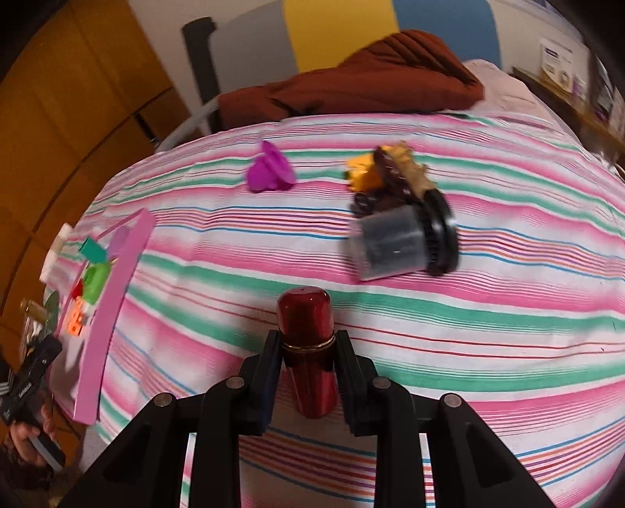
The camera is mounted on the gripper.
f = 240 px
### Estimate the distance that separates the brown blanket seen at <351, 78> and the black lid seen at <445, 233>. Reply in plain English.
0.325 m or so.

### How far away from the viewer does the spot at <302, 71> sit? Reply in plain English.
Depth: 0.645 m.

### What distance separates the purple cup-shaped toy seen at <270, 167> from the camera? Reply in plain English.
0.217 m from the camera.

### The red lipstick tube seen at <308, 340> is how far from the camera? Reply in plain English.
About 0.108 m.

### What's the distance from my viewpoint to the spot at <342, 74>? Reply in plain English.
Close to 0.303 m.

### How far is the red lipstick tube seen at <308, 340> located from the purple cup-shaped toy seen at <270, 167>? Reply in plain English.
Best guess: 0.177 m.

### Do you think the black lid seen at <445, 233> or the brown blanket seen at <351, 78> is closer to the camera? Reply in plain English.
The black lid, I think.

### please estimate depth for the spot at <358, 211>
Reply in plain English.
Estimated at 0.204 m.

